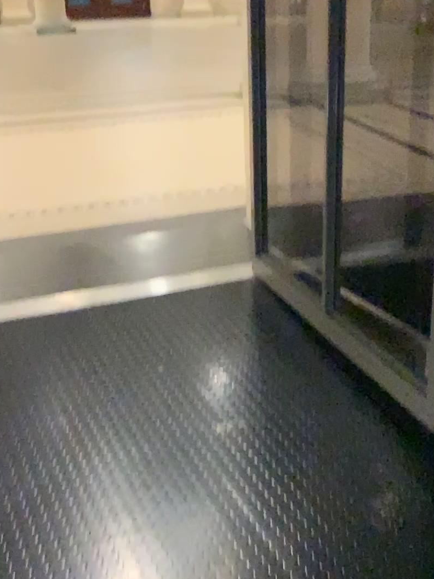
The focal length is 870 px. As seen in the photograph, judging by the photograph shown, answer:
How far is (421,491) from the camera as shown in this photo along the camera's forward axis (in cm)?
208

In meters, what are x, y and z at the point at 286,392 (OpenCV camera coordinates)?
(0.20, 0.30, 2.53)

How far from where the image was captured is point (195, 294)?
3.30 metres

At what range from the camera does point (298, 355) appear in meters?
2.74

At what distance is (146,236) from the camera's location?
3.79 meters

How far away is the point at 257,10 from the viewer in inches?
121

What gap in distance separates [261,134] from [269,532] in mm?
1672

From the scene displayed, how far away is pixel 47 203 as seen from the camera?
4.32m

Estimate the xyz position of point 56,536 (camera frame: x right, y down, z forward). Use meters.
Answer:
(-0.36, 0.55, 1.94)

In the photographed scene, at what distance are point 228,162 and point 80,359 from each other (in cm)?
216

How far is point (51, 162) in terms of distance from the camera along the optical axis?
4728 millimetres

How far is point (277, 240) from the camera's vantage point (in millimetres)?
3190

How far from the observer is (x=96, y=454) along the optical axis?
225 cm

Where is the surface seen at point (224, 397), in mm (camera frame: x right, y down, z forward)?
(21, 311, 2526)
